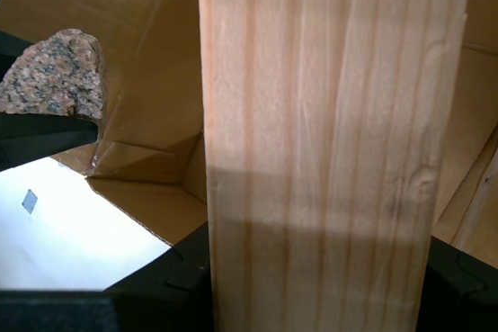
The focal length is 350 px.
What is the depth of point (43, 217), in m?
0.436
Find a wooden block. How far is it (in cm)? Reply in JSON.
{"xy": [333, 37], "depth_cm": 5.6}
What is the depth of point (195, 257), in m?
0.072
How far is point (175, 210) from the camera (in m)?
0.273
